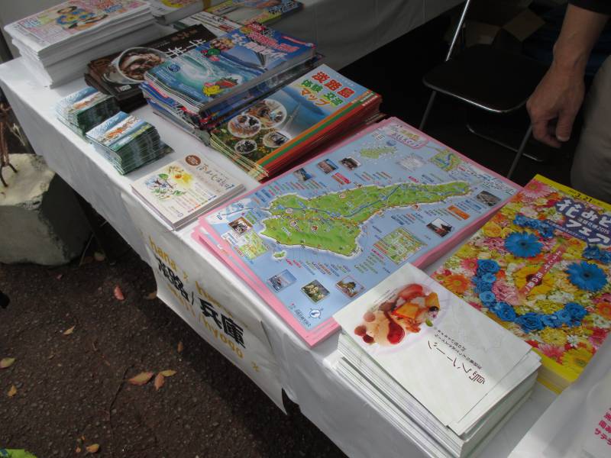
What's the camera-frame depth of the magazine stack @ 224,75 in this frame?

Depth: 1.082 meters.

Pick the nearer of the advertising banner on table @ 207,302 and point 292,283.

Point 292,283 is nearer.

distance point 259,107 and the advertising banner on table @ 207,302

Roughly 0.323 meters in a straight line.

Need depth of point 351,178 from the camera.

About 0.950 meters.

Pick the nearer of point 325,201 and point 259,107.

The closer one is point 325,201.

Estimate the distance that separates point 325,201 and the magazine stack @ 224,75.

Approximately 0.311 meters.

